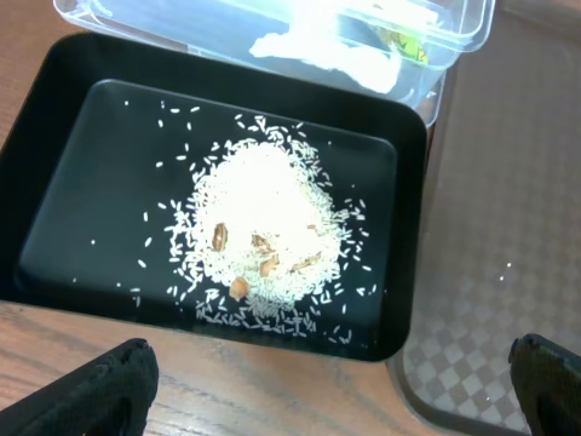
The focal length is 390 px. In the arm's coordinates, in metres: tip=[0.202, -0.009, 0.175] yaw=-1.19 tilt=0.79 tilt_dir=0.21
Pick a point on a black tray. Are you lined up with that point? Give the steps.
Black tray: pixel (74, 185)
Spot straight below the gripper: (282, 351)
Offset right in the image ≈ -0.154 m
Offset up in the image ≈ 0.111 m
Image right, in the arm's axes = (cos(yaw), sin(yaw)) = (cos(-1.19), sin(-1.19)) = (0.372, -0.928)
Image up, in the arm's axes = (-sin(yaw), cos(yaw)) = (0.928, 0.372)
Move = offset right × image right + offset up × image up = -0.154 × (0.372, -0.928) + 0.111 × (0.928, 0.372) = (0.046, 0.184) m
Goal = tip + move = (0.202, -0.009) + (0.046, 0.184) = (0.248, 0.175) m
Distance to move = √(0.046² + 0.184²) = 0.190 m
Lined up (within 0.02 m)? 0.190 ≥ 0.02, so no
